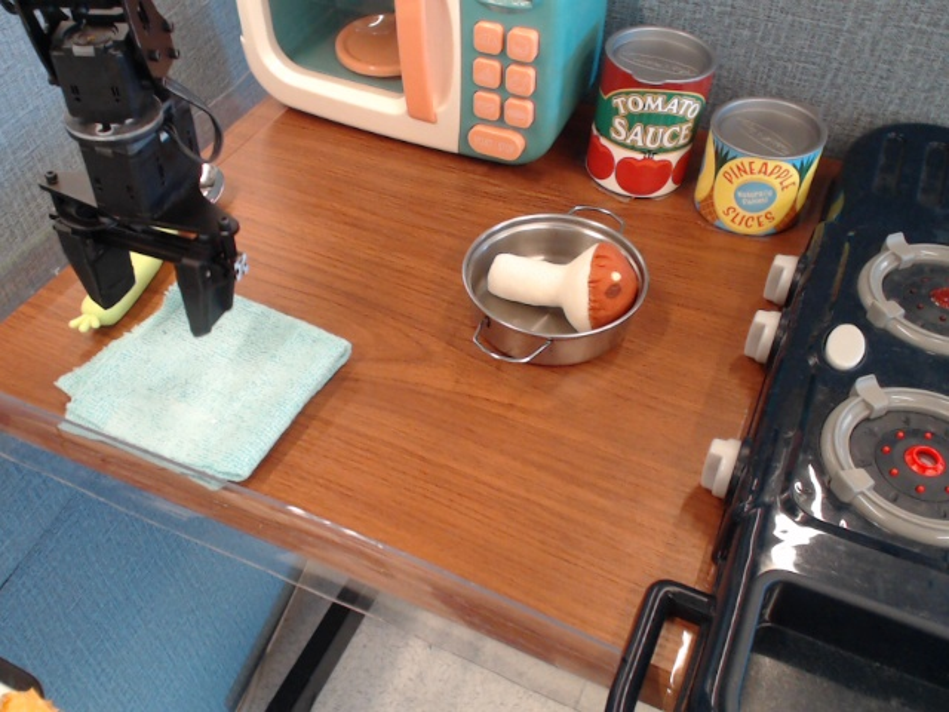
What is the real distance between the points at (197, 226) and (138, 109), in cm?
5.6
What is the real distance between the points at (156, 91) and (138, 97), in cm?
0.8
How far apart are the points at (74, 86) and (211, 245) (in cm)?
8.6
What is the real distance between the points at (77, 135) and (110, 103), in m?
0.020
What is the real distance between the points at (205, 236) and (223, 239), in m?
0.008
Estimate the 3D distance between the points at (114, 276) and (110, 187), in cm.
7.3
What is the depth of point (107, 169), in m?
0.390
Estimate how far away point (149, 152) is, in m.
0.390
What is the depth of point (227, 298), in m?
0.452
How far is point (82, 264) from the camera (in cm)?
43.7
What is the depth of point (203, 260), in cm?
41.0
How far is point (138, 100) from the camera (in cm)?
37.2
